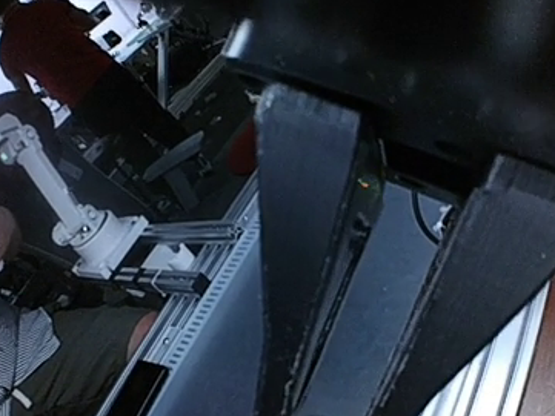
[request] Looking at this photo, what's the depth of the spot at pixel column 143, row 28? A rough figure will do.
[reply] 358cm
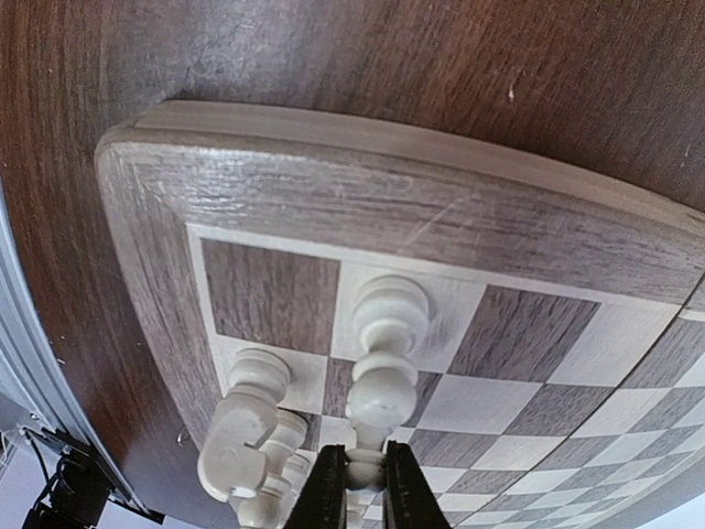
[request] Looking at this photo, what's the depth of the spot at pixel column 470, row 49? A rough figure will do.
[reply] 7cm
